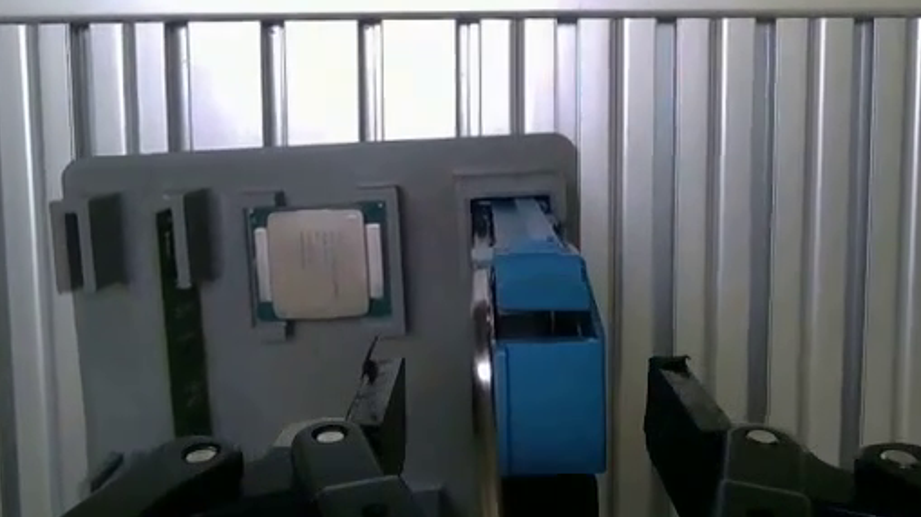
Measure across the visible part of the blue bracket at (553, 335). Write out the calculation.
Real size ≈ 2.0 cm
Edge pixels: (496, 337), (603, 334)
Apparent size = √((603 − 496)² + (337 − 334)²) = 107 px
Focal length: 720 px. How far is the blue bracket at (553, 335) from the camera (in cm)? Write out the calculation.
Distance = focal length × real size / apparent size = 720 × 2.0 / 107 = 13.5 cm
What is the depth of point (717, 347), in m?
0.293
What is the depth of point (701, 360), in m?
0.292
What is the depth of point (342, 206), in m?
0.273
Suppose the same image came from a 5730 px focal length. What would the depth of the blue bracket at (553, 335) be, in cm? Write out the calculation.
Distance = focal length × real size / apparent size = 5730 × 2.0 / 107 = 107.1 cm
